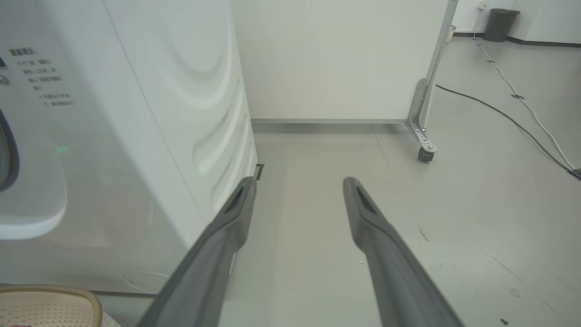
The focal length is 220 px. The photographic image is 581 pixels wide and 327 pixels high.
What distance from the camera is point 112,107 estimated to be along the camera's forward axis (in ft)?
0.609

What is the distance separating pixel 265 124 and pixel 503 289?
3.151ft

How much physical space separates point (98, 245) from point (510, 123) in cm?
147.9

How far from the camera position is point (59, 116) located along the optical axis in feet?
0.592

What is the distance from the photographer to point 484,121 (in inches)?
38.42

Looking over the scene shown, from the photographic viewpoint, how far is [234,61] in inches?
21.44

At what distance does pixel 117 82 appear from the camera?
0.190m

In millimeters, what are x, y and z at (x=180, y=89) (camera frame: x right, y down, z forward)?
(-143, -120, 293)

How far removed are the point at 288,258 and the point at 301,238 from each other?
64 mm

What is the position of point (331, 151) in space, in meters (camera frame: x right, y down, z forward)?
(0.164, -0.114, 0.862)

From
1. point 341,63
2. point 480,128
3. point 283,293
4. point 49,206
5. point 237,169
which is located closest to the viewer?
point 49,206

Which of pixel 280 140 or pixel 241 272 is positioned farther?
pixel 280 140

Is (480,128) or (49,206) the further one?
(480,128)

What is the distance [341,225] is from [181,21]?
535 mm

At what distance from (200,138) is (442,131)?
99.3 cm

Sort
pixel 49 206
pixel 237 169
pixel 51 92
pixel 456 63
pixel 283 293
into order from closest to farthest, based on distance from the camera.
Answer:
pixel 51 92 → pixel 49 206 → pixel 283 293 → pixel 237 169 → pixel 456 63

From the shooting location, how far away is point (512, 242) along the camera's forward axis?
20.83 inches

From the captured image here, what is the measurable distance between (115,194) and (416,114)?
93.4 centimetres

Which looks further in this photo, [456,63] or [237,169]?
[456,63]

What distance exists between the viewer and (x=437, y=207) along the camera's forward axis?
627mm

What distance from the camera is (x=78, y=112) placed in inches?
7.02

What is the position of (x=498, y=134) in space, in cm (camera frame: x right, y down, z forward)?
(87.6, -19.0, 89.3)

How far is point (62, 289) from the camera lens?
347 millimetres
